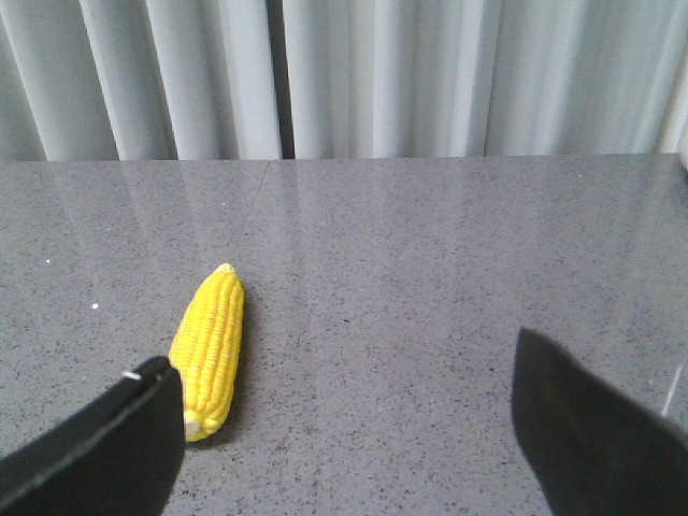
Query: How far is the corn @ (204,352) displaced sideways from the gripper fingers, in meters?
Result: left: 0.099
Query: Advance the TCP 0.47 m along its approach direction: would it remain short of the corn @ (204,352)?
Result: nope
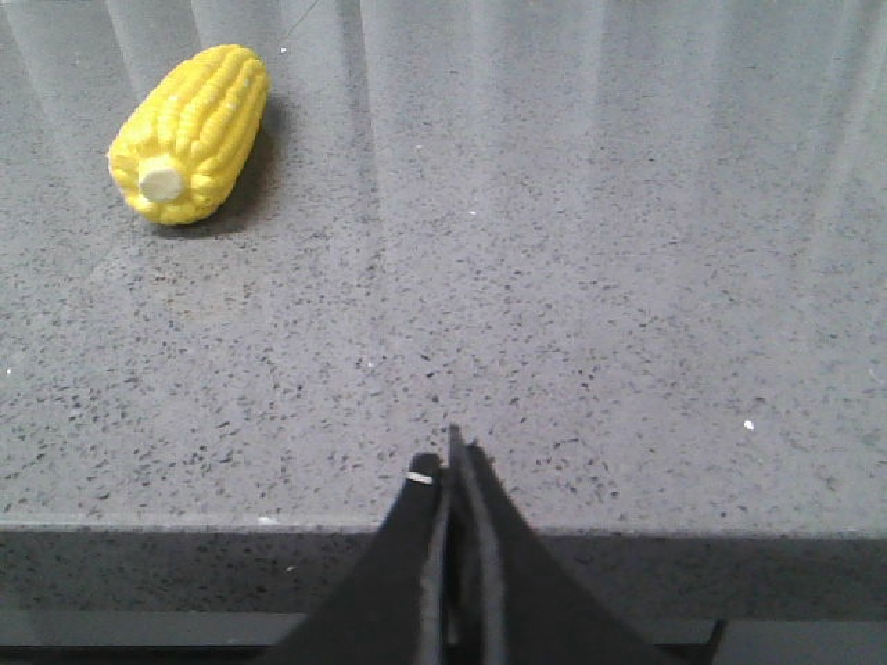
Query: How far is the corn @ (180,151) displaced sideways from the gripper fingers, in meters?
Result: left: 0.104
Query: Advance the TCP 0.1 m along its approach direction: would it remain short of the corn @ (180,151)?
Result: yep
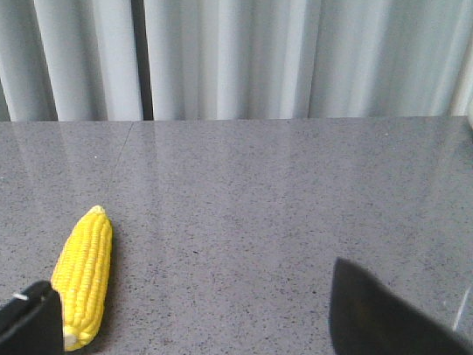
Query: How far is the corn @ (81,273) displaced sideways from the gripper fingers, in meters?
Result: left: 0.098
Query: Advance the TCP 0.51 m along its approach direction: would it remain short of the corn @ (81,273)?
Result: nope
